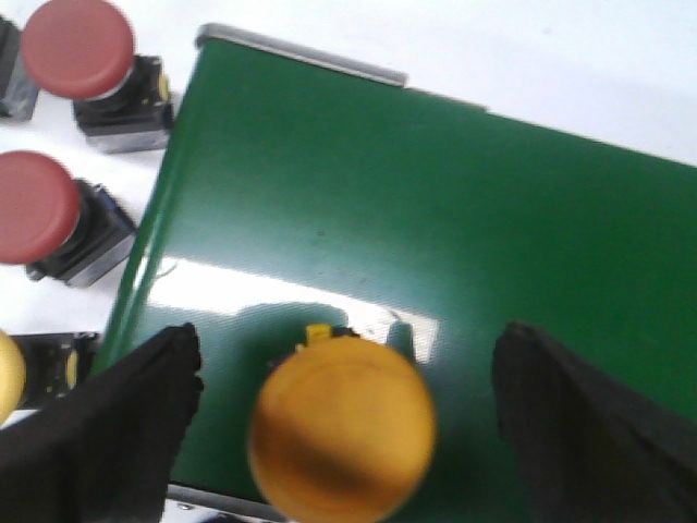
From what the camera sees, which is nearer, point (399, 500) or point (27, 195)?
point (399, 500)

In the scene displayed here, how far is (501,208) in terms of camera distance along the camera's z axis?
0.639 ft

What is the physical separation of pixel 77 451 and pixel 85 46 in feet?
0.517

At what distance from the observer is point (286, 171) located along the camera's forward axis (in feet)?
0.625

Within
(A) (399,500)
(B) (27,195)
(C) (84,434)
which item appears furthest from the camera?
(B) (27,195)

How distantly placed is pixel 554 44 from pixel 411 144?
5.59 inches

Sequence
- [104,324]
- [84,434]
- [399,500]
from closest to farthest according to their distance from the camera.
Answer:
[84,434] < [399,500] < [104,324]

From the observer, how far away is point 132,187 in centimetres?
25.4

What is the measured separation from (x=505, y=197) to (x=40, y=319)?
207mm

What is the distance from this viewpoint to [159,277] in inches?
7.14

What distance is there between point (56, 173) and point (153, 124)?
60mm

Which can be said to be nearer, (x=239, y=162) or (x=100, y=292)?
(x=239, y=162)

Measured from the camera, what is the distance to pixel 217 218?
18.6cm

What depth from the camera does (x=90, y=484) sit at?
7.4 cm

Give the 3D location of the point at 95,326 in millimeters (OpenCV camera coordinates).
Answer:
(-114, 40, 242)

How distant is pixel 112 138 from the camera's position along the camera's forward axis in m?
0.236

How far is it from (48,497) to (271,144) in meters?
0.142

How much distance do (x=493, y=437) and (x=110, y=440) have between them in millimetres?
138

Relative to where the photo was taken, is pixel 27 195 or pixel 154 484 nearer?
pixel 154 484

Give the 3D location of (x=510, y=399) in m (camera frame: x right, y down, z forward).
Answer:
(0.032, 0.032, 0.107)

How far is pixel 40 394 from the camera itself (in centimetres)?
19.9

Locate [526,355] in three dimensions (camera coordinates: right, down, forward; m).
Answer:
(0.034, 0.022, 0.102)

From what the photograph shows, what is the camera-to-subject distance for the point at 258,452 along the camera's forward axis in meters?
0.130
